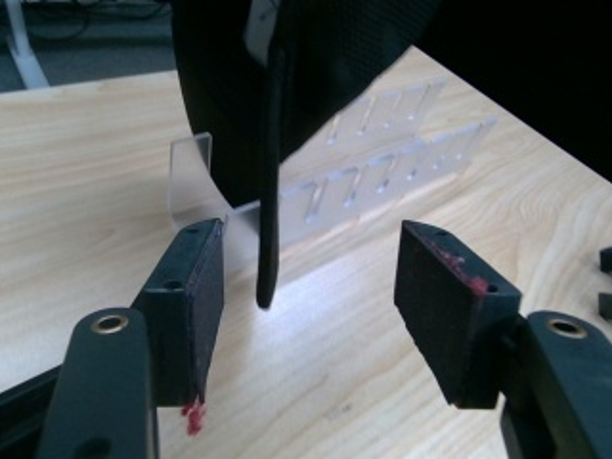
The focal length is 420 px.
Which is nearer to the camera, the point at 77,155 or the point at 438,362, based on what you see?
the point at 438,362

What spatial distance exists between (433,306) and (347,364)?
0.603 ft

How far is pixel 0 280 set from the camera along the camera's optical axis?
0.745 ft

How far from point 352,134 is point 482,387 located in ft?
1.06

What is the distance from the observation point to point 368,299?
0.30 m

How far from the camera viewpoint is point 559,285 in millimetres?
369

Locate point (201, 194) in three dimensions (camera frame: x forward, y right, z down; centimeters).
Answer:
(29.9, -7.7, -2.6)

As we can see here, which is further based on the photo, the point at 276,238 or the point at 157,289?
the point at 276,238

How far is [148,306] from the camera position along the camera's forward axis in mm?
73

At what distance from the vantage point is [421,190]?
403mm

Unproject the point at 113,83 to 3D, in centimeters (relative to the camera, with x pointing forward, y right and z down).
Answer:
(37.7, -18.2, -13.8)

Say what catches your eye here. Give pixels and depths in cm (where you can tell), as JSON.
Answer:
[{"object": "fabric", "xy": [270, 192], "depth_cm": 14.4}, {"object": "clear slotted plastic stand", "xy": [373, 163]}]

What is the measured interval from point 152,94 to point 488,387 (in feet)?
1.27

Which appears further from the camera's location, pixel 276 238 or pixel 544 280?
pixel 544 280

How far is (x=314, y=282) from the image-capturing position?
0.29m

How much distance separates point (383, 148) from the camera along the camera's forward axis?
43.4 cm

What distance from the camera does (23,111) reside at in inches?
12.55

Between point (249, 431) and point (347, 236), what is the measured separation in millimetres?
166
